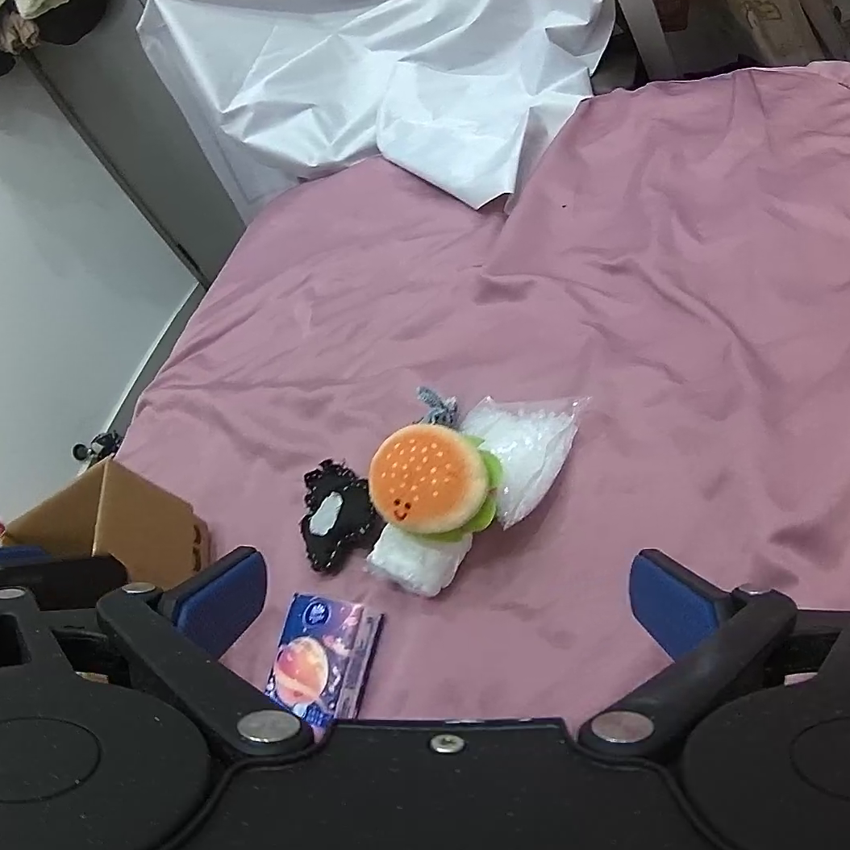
Quick check: width of the burger plush at (429, 480)?
(A) 11.5cm (B) 6.1cm
Answer: B
What depth does the camera see the blue tissue pack at (324, 660) at?
(A) 27.6cm (B) 49.3cm (C) 15.5cm
Answer: A
What distance is there between the open cardboard box at (125, 522) and the blue tissue pack at (324, 660)?
(A) 15.1cm (B) 9.9cm (C) 35.1cm (D) 23.0cm
Answer: A
Out of the black-and-white plush at (335, 514) and the burger plush at (429, 480), which is closer in?
(A) the burger plush (B) the black-and-white plush
Answer: A
Distance of the white soft packet at (417, 560) from the lens?
(A) 49.2cm (B) 27.5cm
Answer: B
